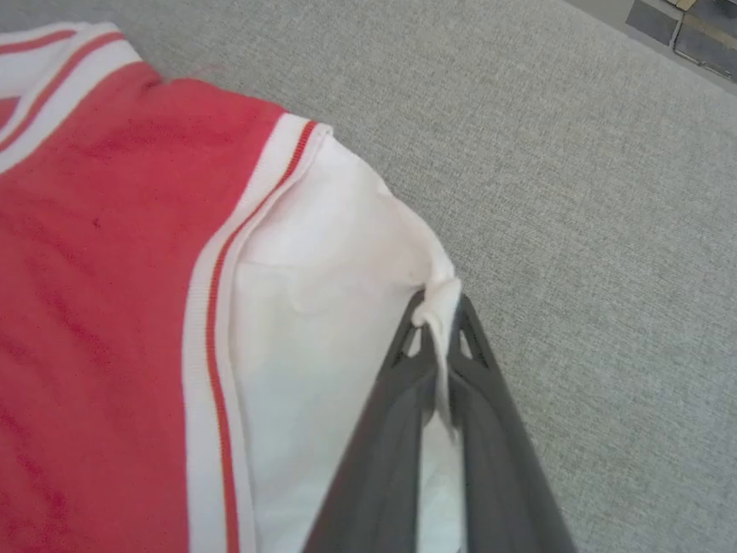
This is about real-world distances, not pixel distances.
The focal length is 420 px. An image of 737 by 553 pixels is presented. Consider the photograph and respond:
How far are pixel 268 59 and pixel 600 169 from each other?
136 millimetres

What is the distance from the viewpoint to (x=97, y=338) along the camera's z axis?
13.9 cm

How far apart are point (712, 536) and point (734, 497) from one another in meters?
0.016

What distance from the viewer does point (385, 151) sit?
155mm

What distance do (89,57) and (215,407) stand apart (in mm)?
128

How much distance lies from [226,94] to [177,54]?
3.4 centimetres

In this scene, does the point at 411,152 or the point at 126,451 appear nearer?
the point at 126,451

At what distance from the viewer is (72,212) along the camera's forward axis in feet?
0.482

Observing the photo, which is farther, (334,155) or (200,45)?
(200,45)

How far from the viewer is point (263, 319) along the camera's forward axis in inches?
5.43

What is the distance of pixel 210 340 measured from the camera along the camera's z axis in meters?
0.135

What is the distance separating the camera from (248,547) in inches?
4.96

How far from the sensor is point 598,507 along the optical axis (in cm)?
13.4

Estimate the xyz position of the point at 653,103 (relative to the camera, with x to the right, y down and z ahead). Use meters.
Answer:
(0.121, -0.074, 0.162)

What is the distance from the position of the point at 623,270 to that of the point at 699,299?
33 millimetres

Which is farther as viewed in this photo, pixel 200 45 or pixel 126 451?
pixel 200 45

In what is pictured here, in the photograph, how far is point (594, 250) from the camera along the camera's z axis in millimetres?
148

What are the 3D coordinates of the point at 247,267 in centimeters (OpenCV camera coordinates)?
(-3.7, -0.3, 14.0)

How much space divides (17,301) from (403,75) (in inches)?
6.01

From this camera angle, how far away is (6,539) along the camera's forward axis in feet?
0.442

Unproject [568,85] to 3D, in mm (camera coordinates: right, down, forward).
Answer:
(83, -79, 162)
